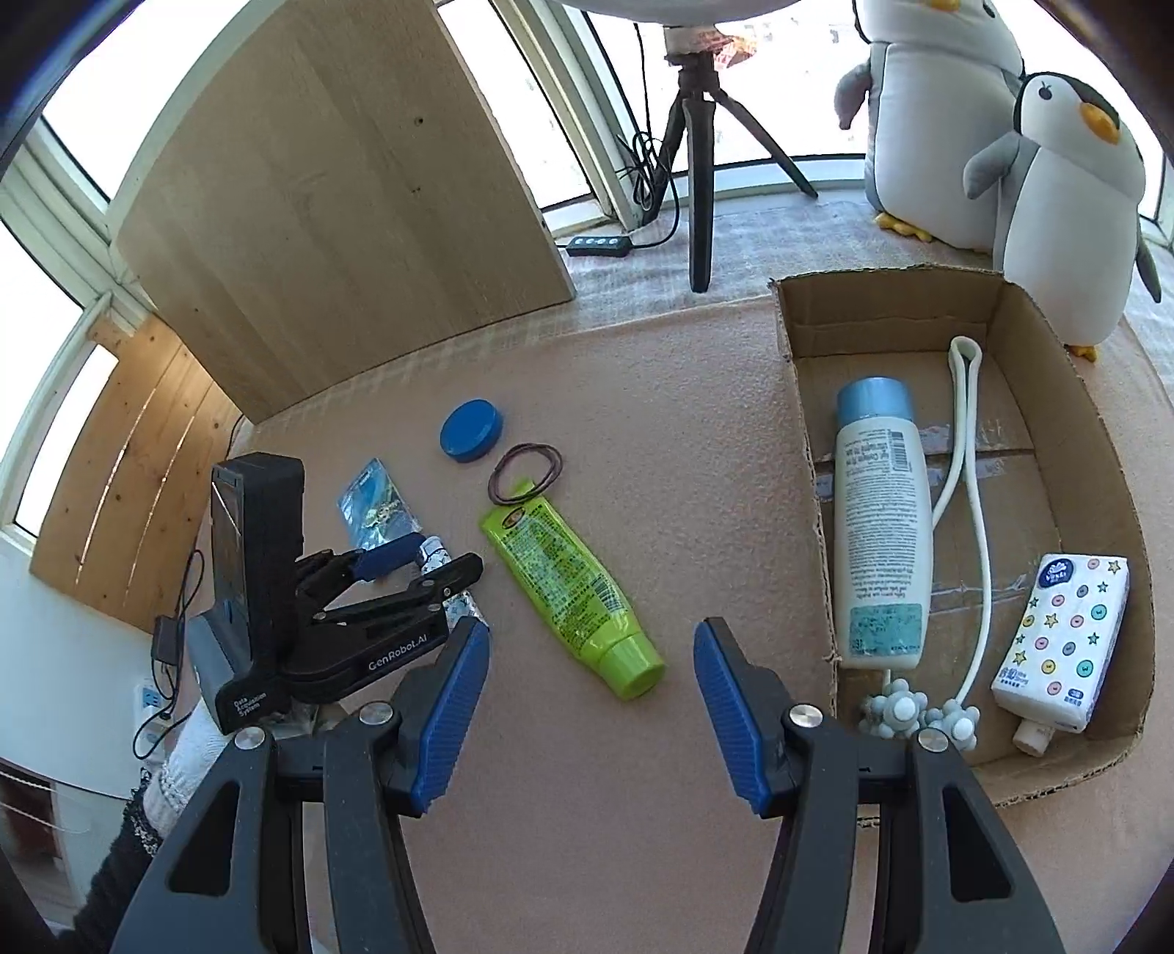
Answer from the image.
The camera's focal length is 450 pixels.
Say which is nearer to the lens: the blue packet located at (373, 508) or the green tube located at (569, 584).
The green tube
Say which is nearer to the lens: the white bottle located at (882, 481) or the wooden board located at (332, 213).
The white bottle
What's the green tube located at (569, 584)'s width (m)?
0.041 metres
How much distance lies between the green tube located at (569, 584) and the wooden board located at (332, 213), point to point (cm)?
38.4 centimetres
